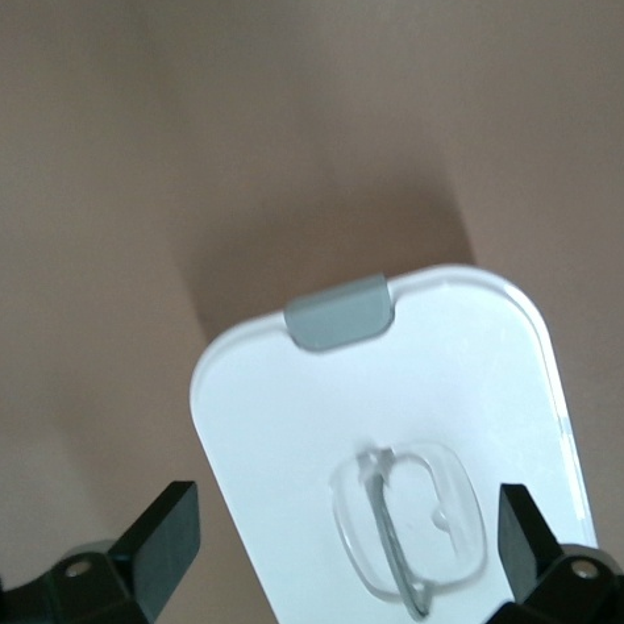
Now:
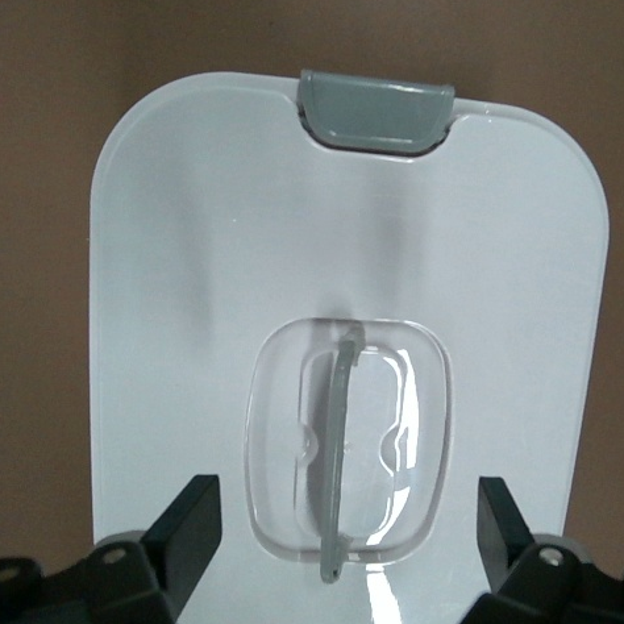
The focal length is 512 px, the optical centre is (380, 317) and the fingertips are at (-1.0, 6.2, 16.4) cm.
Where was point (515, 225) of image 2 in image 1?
[467, 354]
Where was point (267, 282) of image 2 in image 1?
[316, 445]
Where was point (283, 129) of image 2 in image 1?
[286, 352]
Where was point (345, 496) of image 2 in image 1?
[420, 556]
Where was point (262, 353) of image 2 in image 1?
[331, 486]
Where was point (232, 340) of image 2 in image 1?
[309, 485]
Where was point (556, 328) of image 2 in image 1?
[526, 411]
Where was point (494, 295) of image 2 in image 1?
[471, 403]
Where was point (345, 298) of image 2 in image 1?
[369, 437]
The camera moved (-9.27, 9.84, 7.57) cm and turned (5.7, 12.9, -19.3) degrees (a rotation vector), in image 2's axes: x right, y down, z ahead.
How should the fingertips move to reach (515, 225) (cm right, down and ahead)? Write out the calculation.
In image 1: (467, 354)
Lens distortion: small
Without the rotation = (467, 354) rotated by (-5.7, -12.9, 19.3) degrees = (328, 412)
Disparity in x = 328 - 515 = -187 px
Pixels from centre = 328 - 380 = -52 px
Depth = (focal length * move right - pixels from centre * move ahead) / disparity = (512 * (-9.27) - (-52) * 7.57) / (-187) = (-4746.24 - (-393.64)) / (-187) = -4352.6 / (-187) = 23.3 cm
Right of the camera = (x - centre x) * depth / focal length = (515 - 380) * 23.3 / 512 = 6.1 cm
Down from the camera = (y - centre y) * depth / focal length = (225 - 317) * 23.3 / 512 = -4.2 cm
From the fingertips = (right, down, depth) - fingertips = (6.1, -4.2, 23.3) - (-1.0, 6.2, 16.4) = (7.1, -10.4, 6.9) cm
Is that point where the fingertips would close? no
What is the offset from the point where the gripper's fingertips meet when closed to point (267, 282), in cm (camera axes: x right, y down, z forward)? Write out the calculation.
In image 1: (316, 445)
Lens distortion: small
Without the rotation = (316, 445) rotated by (-5.7, -12.9, 19.3) degrees = (139, 458)
Disparity in y = 458 - 282 = 176 px
Pixels from centre = 458 - 317 = 141 px
Depth = (focal length * move down - pixels from centre * move ahead) / disparity = (512 * 9.84 - 141 * 7.57) / 176 = (5038.08 - 1067.37) / 176 = 3970.71 / 176 = 22.6 cm
Right of the camera = (x - centre x) * depth / focal length = (267 - 380) * 22.6 / 512 = -5.0 cm
Down from the camera = (y - centre y) * depth / focal length = (282 - 317) * 22.6 / 512 = -1.5 cm
From the fingertips = (right, down, depth) - fingertips = (-5.0, -1.5, 22.6) - (-1.0, 6.2, 16.4) = (-4.0, -7.7, 6.2) cm
Is that point where the fingertips would close? no
